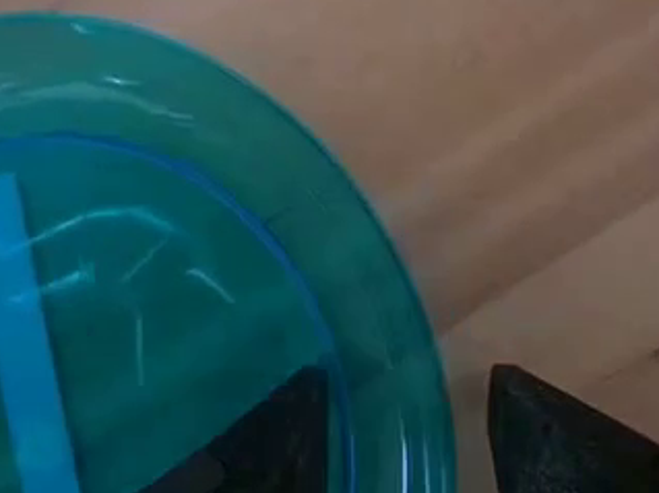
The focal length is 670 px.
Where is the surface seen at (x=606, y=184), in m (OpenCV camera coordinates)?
(0.045, -0.010, 0.106)

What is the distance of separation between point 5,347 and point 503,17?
0.106m

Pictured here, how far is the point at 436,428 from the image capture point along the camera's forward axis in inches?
4.23

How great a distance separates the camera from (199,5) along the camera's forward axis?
0.123 m

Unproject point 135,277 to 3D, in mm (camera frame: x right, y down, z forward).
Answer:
(-34, 6, 120)

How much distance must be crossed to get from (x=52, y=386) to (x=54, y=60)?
2.34 inches

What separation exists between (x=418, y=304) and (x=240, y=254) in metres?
0.032

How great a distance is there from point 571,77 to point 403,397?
59mm

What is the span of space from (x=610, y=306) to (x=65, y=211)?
96 mm

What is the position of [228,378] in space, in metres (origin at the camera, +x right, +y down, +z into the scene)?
(-0.017, 0.023, 0.116)

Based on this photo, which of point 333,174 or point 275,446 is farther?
point 333,174

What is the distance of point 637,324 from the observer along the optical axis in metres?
0.103

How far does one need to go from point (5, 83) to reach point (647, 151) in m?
0.114

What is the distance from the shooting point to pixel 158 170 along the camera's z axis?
0.121m

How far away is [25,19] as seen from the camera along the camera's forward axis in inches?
5.06

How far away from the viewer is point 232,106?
0.119 meters

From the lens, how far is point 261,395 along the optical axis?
11.4cm

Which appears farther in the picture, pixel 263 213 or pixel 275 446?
pixel 263 213

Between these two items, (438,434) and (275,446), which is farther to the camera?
(438,434)

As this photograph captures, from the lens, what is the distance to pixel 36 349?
12.2 centimetres

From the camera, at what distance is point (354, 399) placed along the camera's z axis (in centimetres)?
11.1
